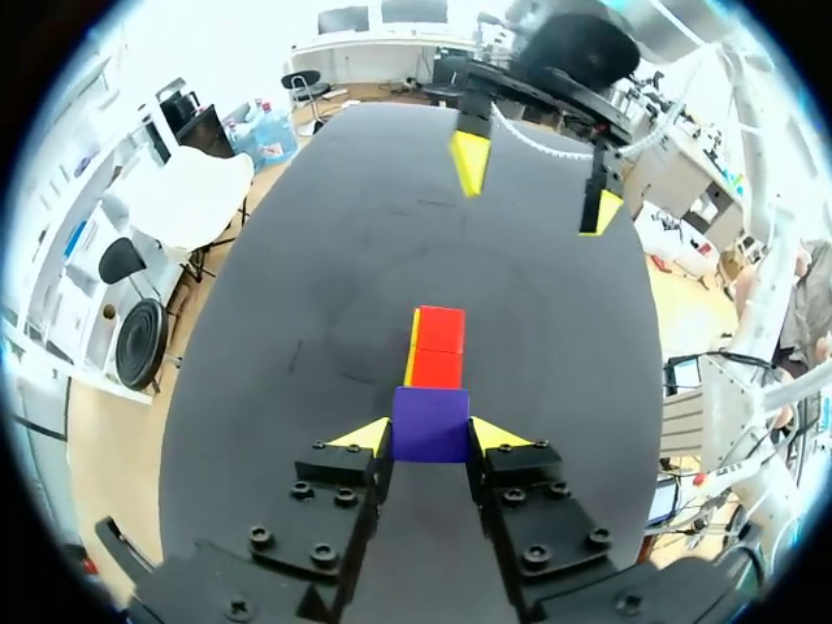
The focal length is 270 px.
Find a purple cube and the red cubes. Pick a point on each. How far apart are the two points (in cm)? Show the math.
Purple cube: pixel (430, 420), depth ≈ 10.5 cm
Red cubes: pixel (438, 349), depth ≈ 17.7 cm
Difference in the image plane ≈ 2.2 cm
Depth difference = 17.7 − 10.5 = 7.2 cm
Total distance = √(difference in the image plane² + depth difference²) = √(2.2² + 7.2²) = 7.5 cm
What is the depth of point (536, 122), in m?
1.98
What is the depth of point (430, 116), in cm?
50.3
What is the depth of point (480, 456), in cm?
8.1
